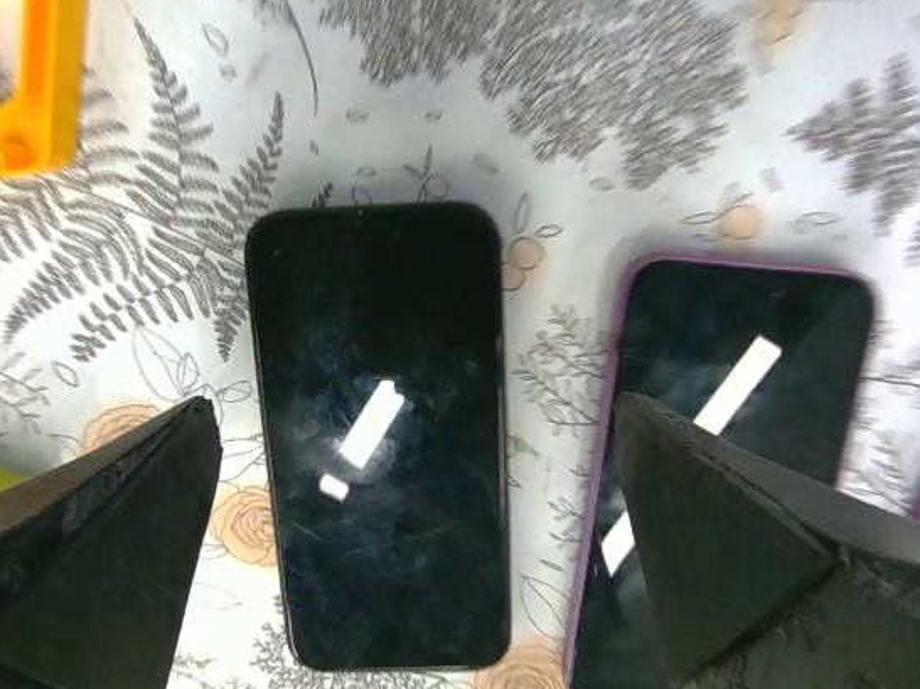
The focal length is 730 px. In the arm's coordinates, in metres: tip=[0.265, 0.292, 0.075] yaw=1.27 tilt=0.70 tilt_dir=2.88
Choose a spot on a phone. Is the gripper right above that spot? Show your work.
Phone: pixel (374, 280)
Going straight down, the gripper lands at: (426, 352)
Gap right in the picture ≈ -0.015 m
Gap up in the picture ≈ 0.021 m
Picture right, in the arm's axes = (cos(yaw), sin(yaw)) = (cos(1.27), sin(1.27)) = (0.296, 0.955)
Picture up, in the arm's axes = (-sin(yaw), cos(yaw)) = (-0.955, 0.296)
Move = gap right × picture right + gap up × picture up = -0.015 × (0.296, 0.955) + 0.021 × (-0.955, 0.296) = (-0.024, -0.008) m
Target = tip + move = (0.265, 0.292) + (-0.024, -0.008) = (0.241, 0.284) m
Distance to move = √((-0.024)² + (-0.008)²) = 0.025 m
Lined up (within 0.02 m)? 0.025 ≥ 0.02, so no
